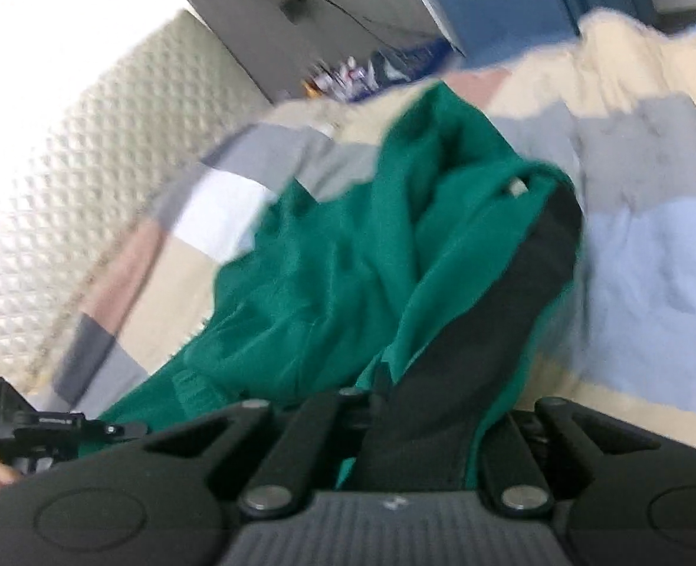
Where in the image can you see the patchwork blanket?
(680, 267)

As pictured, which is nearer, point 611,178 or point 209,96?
point 611,178

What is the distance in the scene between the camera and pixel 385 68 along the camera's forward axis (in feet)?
4.518

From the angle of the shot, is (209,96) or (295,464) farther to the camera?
(209,96)

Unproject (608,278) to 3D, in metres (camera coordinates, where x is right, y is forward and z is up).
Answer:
(0.212, 0.319, 0.003)

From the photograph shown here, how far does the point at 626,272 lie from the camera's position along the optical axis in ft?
1.017

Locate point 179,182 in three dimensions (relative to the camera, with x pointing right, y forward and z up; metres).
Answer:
(-0.391, 0.948, 0.225)

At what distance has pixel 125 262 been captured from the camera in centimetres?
87.6

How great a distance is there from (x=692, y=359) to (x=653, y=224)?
0.433ft

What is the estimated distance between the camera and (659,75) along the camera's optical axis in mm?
393

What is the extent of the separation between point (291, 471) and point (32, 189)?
47.60 inches

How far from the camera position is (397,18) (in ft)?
4.651

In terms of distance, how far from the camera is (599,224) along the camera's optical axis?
1.170 feet

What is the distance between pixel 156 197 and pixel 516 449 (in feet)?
4.001

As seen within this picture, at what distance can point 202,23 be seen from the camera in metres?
1.177

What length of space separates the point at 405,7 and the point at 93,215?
124.0 cm

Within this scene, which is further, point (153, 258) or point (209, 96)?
point (209, 96)

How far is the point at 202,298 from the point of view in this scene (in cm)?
78.2
